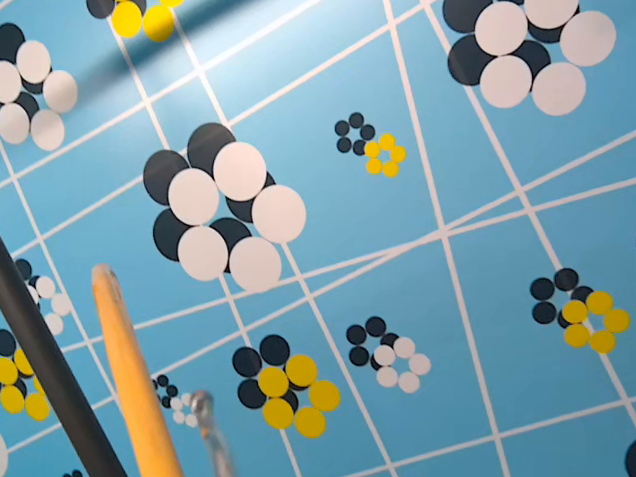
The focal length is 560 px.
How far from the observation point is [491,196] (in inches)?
21.11

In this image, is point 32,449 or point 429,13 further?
point 32,449

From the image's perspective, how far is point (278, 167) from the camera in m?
0.55

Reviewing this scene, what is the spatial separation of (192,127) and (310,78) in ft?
0.41

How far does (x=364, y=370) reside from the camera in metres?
0.58

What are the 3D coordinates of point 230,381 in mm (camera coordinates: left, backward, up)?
(97, -601, -144)

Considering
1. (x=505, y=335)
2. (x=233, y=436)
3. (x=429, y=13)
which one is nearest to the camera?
(x=429, y=13)

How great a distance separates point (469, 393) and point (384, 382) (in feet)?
0.26

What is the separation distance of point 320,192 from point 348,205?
30 mm

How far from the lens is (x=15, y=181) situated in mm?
584

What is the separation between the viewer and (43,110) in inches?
22.25

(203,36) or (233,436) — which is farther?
(233,436)

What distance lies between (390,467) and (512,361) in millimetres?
160

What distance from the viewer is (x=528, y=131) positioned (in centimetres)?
52.2

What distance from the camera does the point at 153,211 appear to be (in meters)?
0.57

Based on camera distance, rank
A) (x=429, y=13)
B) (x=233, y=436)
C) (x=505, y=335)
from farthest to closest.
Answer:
(x=233, y=436) → (x=505, y=335) → (x=429, y=13)

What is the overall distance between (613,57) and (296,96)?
0.27m

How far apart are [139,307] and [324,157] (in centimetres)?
25.3

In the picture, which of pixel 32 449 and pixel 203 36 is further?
pixel 32 449

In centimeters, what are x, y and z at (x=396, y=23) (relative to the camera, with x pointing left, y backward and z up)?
(-6.8, -51.5, 18.2)

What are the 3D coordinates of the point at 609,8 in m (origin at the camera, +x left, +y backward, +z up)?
(-0.237, -0.496, 0.179)

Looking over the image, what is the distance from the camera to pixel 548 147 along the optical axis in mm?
523

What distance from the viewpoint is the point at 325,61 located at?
1.732 feet
